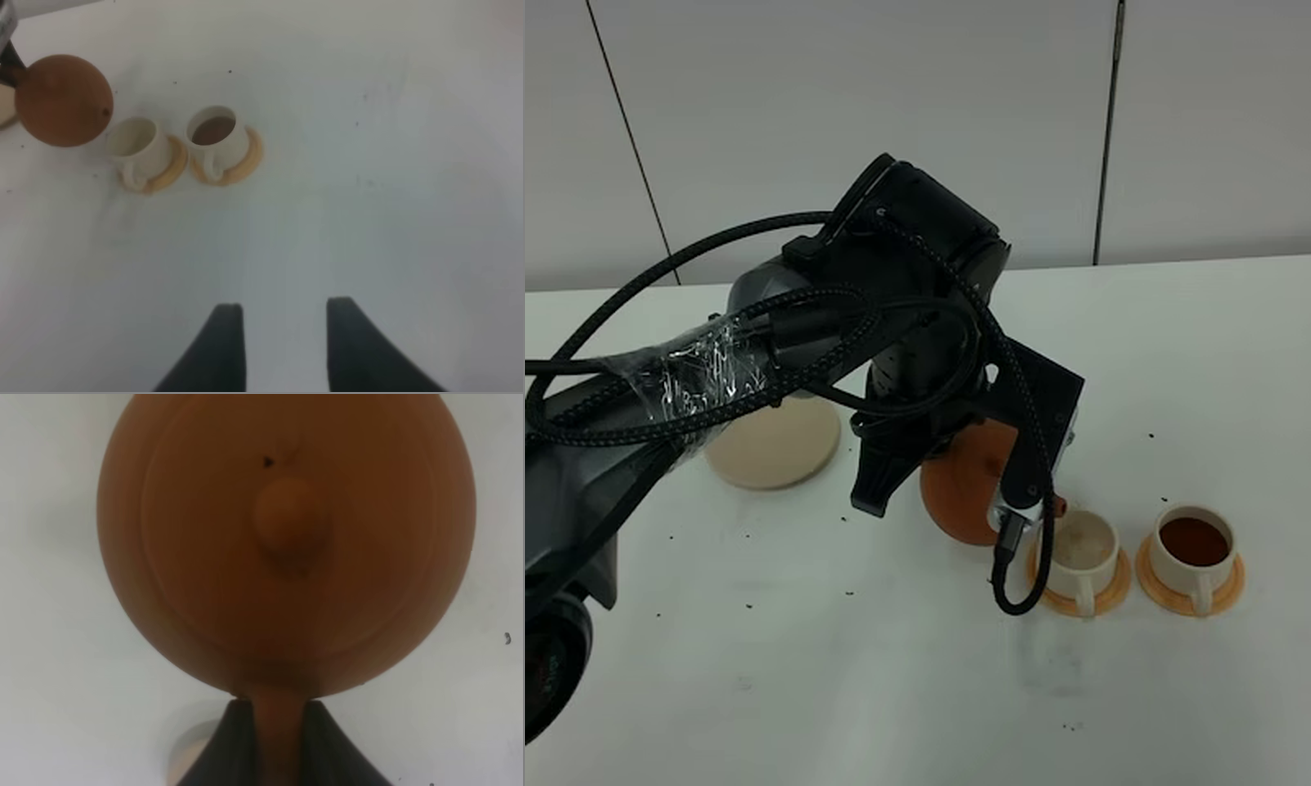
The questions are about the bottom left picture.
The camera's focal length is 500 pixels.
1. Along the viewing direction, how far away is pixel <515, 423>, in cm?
16.6 cm
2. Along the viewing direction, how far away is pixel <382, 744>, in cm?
24.5 cm
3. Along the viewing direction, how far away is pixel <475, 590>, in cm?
19.7 cm
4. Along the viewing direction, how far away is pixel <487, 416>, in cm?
16.4 cm
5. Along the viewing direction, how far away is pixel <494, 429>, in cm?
16.6 cm
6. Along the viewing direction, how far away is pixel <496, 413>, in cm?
16.4 cm
